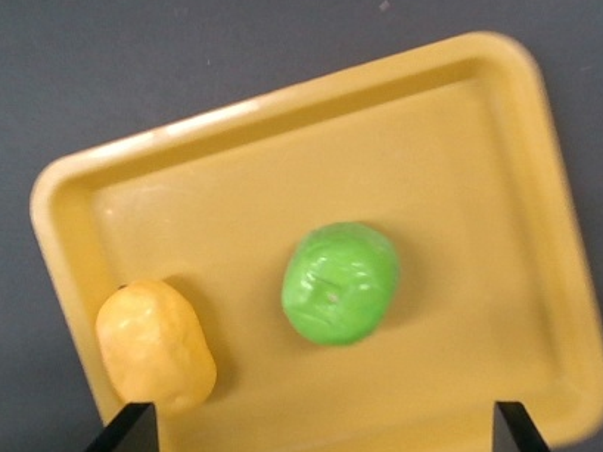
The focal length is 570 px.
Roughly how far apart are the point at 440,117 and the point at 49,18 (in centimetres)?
26.4

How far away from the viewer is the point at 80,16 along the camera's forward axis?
38.5 cm

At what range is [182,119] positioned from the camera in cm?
38.4

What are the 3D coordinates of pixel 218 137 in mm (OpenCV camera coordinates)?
(-51, -56, 365)

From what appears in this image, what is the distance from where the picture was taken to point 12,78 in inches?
15.65

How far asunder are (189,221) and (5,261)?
13.8 cm

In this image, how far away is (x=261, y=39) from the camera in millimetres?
369

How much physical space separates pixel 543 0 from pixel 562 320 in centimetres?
20.1

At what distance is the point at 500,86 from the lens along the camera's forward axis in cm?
33.7

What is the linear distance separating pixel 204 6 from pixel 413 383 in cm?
28.5

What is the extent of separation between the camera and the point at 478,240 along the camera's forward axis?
36.4 cm

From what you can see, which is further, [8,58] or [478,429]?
[8,58]

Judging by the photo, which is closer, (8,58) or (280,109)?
(280,109)

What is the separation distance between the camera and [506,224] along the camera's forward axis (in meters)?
0.359

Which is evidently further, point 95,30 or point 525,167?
point 95,30

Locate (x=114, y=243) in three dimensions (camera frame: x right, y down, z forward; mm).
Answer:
(-127, 12, 401)

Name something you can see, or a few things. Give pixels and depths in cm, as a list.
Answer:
- apple (341,283): 31.2 cm
- potato (155,346): 35.3 cm
- tray (541,249): 34.9 cm

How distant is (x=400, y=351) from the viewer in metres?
0.382
